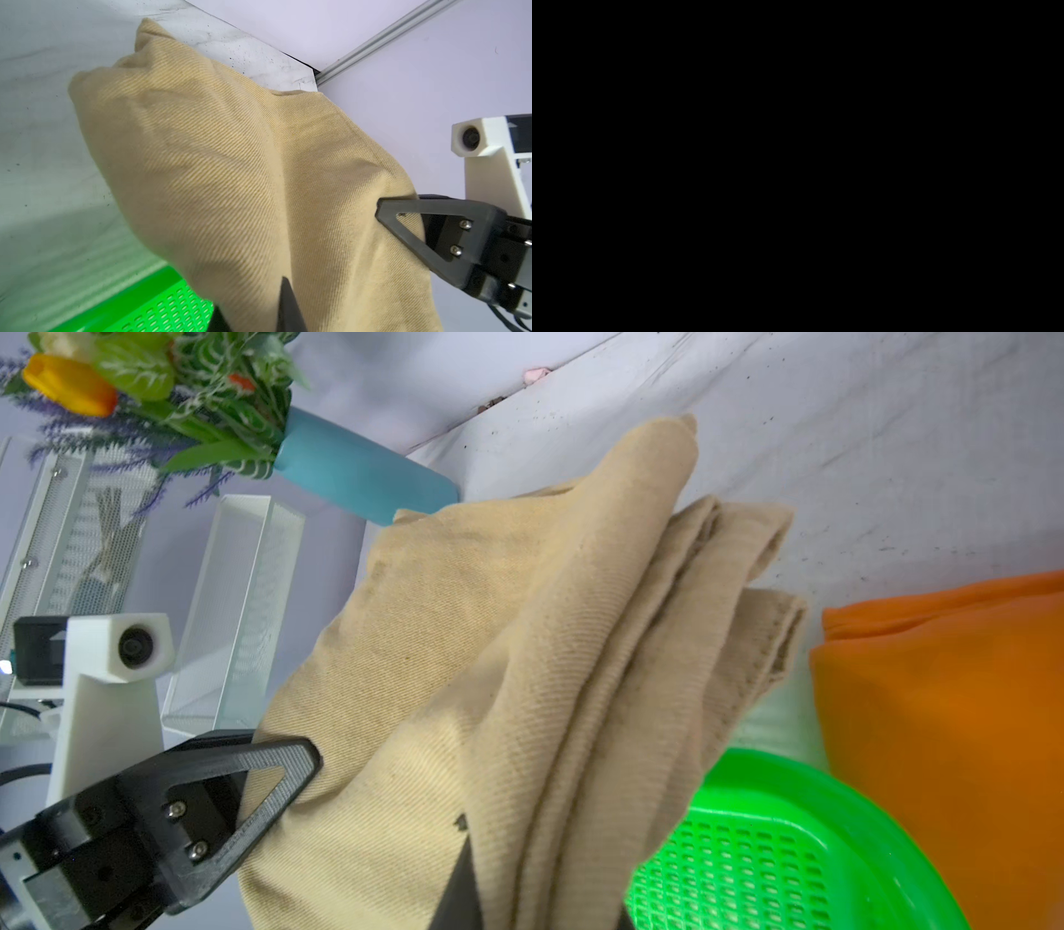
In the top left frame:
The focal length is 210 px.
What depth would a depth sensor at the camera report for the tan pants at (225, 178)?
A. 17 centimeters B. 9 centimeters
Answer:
B.
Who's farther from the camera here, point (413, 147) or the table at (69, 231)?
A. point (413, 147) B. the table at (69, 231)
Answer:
A.
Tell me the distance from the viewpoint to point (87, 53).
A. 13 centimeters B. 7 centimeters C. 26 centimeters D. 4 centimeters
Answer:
C.
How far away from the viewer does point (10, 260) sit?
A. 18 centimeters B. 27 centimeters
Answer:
A.
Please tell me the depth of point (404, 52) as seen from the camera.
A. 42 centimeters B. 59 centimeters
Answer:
B.
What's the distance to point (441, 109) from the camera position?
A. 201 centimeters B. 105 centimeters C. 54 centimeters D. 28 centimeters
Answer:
C.
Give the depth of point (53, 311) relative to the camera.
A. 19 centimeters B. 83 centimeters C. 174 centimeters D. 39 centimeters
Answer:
A.
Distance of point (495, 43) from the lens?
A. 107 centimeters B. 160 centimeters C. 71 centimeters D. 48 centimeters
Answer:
D.
